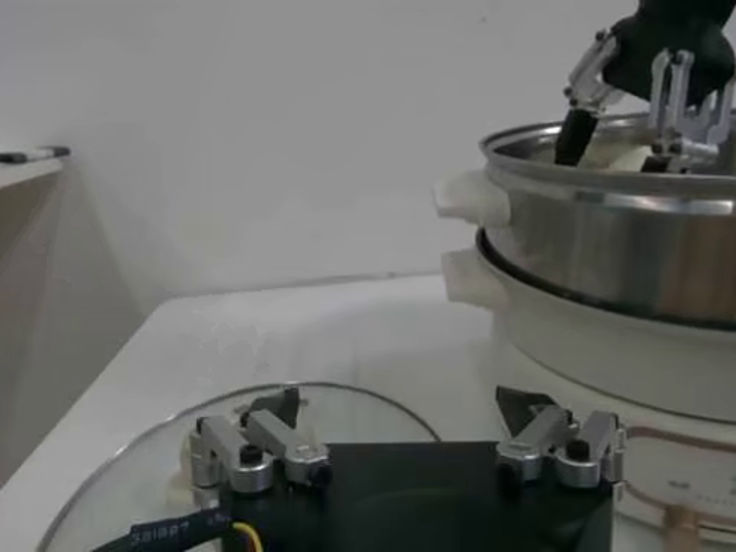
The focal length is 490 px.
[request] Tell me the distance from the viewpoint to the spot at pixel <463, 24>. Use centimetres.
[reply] 59.4
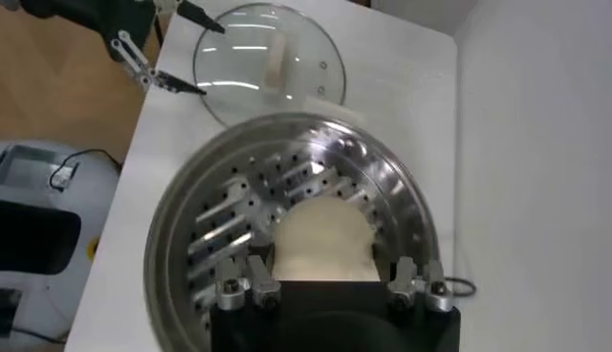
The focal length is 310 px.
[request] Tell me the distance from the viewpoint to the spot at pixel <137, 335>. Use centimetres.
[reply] 44.1
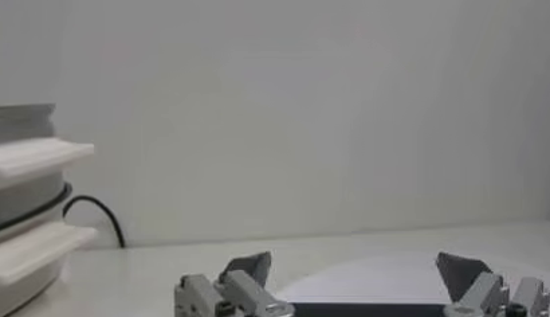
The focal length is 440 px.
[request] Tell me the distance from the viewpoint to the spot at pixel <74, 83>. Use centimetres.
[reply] 65.2
